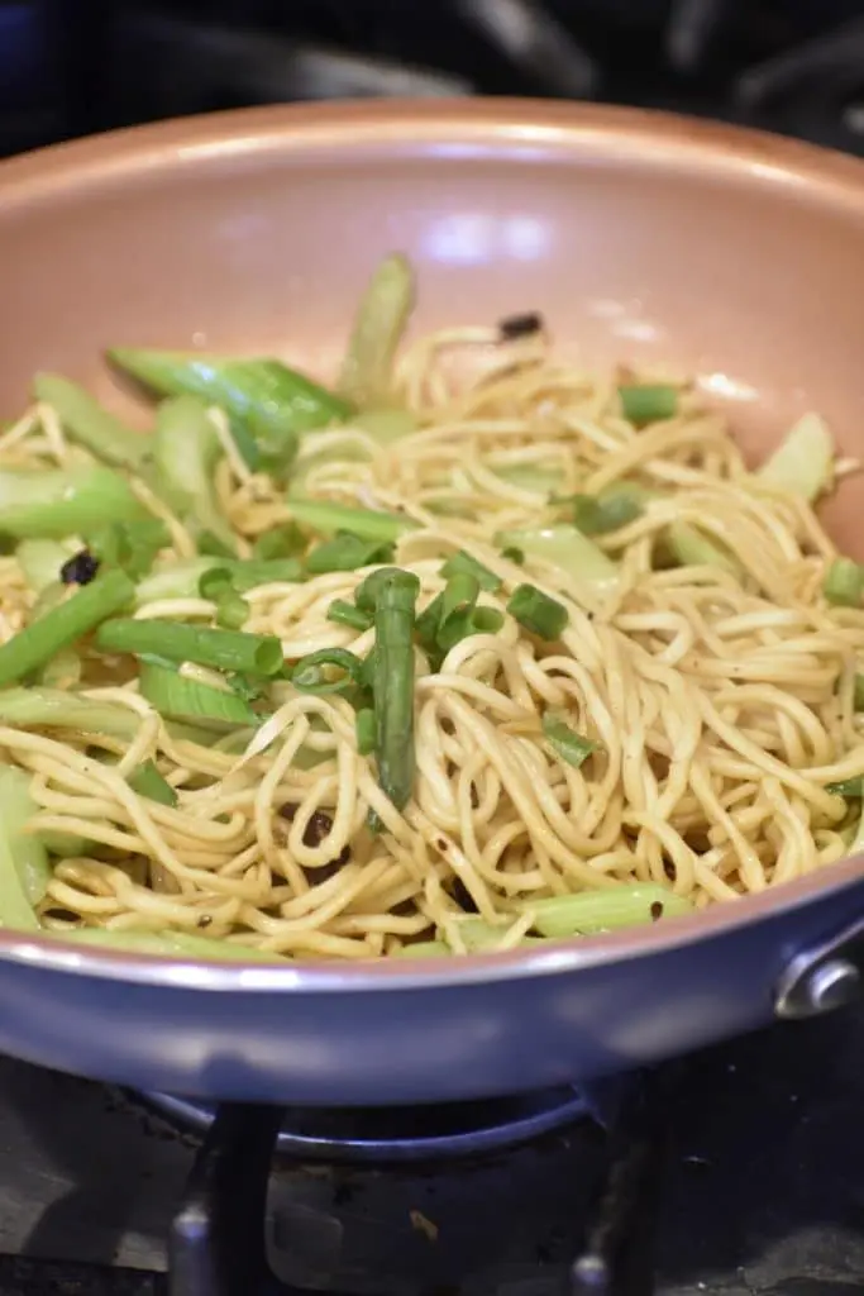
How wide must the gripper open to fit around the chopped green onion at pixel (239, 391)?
approximately 14 mm
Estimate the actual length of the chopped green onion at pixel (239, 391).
approximately 60 mm
